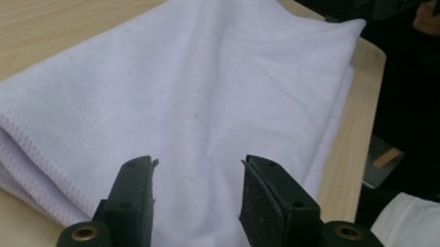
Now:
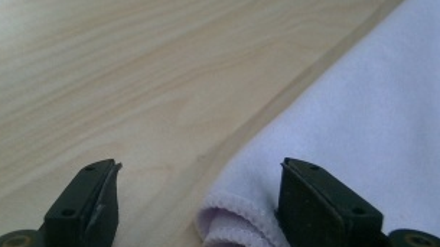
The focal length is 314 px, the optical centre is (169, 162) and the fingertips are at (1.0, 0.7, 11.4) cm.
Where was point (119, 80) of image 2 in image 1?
out of view
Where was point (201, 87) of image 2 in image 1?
[32, 47]
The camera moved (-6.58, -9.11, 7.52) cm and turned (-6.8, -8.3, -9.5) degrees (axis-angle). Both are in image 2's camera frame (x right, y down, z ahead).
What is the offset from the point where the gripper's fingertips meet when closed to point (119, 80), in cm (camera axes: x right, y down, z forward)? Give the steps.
Same point in image 1: out of view, so can't triangulate
Estimated depth ≈ 14.5 cm
Right of the camera = (x − centre x) × depth ÷ focal length = (119 − 169) × 14.5 ÷ 314 = -2.3 cm
Down from the camera = (y − centre y) × depth ÷ focal length = (80 − 162) × 14.5 ÷ 314 = -3.8 cm
Offset = (right, down, depth) − fingertips = (-2.3, -3.8, 14.5) − (1.0, 0.7, 11.4) = (-3.3, -4.5, 3.1) cm
Between the fingers? no
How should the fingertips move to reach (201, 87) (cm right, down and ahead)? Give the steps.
Same point in image 1: (32, 47)
Lens distortion: small
With the camera's turn undone = (32, 47) rotated by (6.8, 8.3, 9.5) degrees = (101, -9)
Parallax in x = 101 − 201 = -100 px
Pixels from centre = 101 − 169 = -68 px
Depth = (focal length × move right − pixels from centre × move ahead) ÷ parallax = (314 × (-6.58) − (-68) × 7.52) ÷ (-100) = (-2066.12 − (-511.36)) ÷ (-100) = -1554.76 ÷ (-100) = 15.5 cm
Right of the camera = (x − centre x) × depth ÷ focal length = (201 − 169) × 15.5 ÷ 314 = 1.6 cm
Down from the camera = (y − centre y) × depth ÷ focal length = (87 − 162) × 15.5 ÷ 314 = -3.7 cm
Offset = (right, down, depth) − fingertips = (1.6, -3.7, 15.5) − (1.0, 0.7, 11.4) = (0.6, -4.4, 4.1) cm
Between the fingers? no
